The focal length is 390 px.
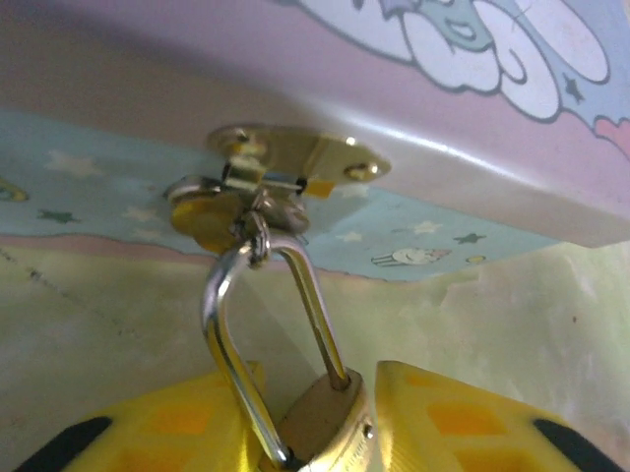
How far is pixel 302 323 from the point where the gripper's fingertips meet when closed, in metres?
0.017

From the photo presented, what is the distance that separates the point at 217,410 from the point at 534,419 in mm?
54

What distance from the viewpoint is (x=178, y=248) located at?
0.094 m

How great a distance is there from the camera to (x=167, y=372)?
90 mm

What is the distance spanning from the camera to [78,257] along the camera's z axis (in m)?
0.086

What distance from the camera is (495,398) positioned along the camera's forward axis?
72 millimetres

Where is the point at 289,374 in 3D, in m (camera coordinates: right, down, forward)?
(-0.007, 0.037, 0.104)

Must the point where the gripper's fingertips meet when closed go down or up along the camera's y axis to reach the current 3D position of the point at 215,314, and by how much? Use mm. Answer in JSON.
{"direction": "up", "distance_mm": 18}

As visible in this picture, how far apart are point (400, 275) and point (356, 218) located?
0.186 feet

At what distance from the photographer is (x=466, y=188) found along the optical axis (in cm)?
5.9

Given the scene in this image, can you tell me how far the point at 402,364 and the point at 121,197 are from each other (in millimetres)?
68

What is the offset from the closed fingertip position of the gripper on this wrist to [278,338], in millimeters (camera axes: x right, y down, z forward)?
(-11, -2, 10)

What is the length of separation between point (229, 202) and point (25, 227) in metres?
0.048

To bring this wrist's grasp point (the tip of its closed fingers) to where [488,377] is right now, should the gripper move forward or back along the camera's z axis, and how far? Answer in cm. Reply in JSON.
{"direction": "forward", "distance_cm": 4.8}

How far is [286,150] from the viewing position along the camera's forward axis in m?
0.051

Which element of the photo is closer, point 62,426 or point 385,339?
point 62,426

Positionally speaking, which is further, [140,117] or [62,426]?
[62,426]

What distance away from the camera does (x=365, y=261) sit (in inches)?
4.07

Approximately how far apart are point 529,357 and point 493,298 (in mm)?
29

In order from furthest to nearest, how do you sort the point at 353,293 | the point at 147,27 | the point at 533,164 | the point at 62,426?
the point at 353,293 → the point at 62,426 → the point at 533,164 → the point at 147,27

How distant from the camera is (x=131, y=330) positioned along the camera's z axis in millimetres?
88

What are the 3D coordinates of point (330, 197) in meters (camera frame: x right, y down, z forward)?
(0.003, -0.006, 0.065)

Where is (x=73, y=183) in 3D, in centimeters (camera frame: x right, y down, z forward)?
(-3.8, -0.8, 6.0)

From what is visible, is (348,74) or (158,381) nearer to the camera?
(348,74)

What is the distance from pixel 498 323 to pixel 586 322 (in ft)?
0.227

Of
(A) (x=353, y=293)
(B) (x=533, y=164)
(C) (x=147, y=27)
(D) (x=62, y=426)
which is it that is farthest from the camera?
(A) (x=353, y=293)

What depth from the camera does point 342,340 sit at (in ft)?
0.380
